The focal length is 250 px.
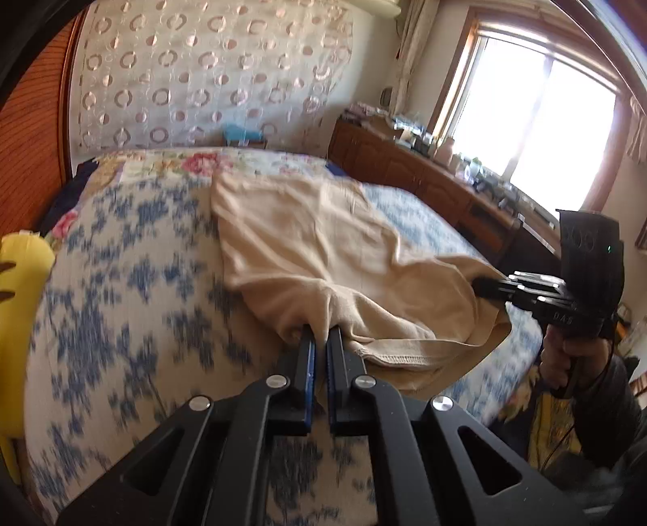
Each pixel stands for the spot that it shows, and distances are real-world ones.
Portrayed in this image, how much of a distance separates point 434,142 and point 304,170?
112.6cm

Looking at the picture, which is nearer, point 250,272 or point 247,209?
point 250,272

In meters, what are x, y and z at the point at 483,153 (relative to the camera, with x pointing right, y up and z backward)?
(1.234, 0.882, -1.456)

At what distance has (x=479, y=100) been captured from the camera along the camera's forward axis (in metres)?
1.355

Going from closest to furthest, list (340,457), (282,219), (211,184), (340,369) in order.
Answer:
1. (340,369)
2. (340,457)
3. (282,219)
4. (211,184)

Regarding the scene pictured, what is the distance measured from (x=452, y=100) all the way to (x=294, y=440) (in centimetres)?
232.0

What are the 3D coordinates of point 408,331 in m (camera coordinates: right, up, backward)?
(0.062, -0.045, -0.168)

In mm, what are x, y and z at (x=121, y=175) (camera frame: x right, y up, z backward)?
(-813, 378, -710)

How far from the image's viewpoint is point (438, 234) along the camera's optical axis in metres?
0.440

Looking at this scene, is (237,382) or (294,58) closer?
(237,382)

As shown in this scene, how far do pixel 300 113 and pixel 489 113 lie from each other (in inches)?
61.97

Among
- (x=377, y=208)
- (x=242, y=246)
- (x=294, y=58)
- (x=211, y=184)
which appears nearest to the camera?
(x=242, y=246)

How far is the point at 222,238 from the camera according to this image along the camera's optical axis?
0.244m

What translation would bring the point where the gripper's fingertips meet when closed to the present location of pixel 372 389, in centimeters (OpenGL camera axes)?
(1.7, -0.4, 5.8)

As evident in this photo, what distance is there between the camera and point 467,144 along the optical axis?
155.8 centimetres

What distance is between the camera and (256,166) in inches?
44.59

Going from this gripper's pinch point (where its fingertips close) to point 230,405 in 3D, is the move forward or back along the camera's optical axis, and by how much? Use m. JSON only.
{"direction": "back", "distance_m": 0.062}

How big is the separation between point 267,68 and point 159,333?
208.8cm

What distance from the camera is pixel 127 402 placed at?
0.356ft

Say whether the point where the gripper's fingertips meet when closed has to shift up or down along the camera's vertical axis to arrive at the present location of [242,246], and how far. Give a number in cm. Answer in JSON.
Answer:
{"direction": "up", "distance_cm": 5.6}

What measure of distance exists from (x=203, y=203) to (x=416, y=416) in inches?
13.04

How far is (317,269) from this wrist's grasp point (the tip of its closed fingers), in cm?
10.9

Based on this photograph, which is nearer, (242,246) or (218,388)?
(218,388)

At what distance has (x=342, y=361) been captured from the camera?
93 mm

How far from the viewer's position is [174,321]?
0.169 metres

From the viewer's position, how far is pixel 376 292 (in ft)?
0.799

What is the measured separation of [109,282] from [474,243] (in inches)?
59.20
